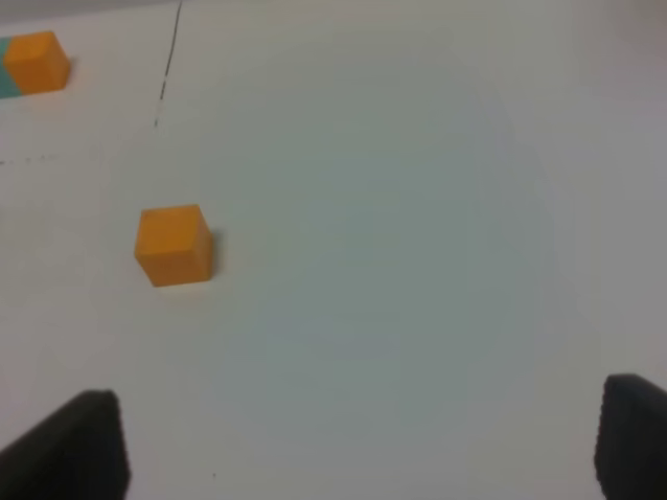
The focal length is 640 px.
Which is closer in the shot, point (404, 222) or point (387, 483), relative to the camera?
point (387, 483)

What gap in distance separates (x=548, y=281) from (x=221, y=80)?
1.095 ft

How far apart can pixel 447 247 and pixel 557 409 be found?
5.05 inches

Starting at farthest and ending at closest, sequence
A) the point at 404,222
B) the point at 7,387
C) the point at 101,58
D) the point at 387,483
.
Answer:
the point at 101,58, the point at 404,222, the point at 7,387, the point at 387,483

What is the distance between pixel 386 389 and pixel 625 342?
145 millimetres

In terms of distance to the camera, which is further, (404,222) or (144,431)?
(404,222)

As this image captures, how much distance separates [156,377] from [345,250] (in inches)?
5.81

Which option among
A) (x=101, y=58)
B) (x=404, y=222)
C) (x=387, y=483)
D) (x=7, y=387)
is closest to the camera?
(x=387, y=483)

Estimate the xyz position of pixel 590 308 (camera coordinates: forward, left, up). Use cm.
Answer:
(39.7, -15.9, -3.6)

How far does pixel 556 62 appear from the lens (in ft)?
1.824

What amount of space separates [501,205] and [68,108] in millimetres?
374

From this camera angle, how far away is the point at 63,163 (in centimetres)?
51.2

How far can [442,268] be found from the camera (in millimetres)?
424

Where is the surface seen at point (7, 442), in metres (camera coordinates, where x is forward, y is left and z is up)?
(0.365, 0.185, -0.110)

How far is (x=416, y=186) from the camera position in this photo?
0.473 meters

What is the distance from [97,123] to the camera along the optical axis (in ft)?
1.773

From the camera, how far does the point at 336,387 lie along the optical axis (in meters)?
0.374

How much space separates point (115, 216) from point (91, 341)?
107mm

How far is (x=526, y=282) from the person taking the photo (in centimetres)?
41.2

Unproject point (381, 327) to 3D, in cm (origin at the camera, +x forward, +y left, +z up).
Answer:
(39.8, -3.0, -4.9)

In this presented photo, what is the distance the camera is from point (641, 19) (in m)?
0.589

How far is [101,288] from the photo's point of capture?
43.1cm

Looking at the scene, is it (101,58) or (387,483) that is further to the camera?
(101,58)
